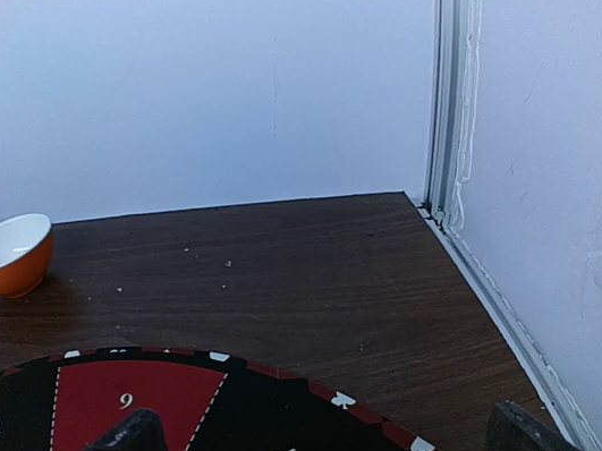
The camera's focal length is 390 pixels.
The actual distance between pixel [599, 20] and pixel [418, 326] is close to 0.268 m.
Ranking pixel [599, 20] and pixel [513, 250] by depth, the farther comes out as pixel [513, 250].
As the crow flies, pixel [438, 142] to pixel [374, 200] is 0.111 m.
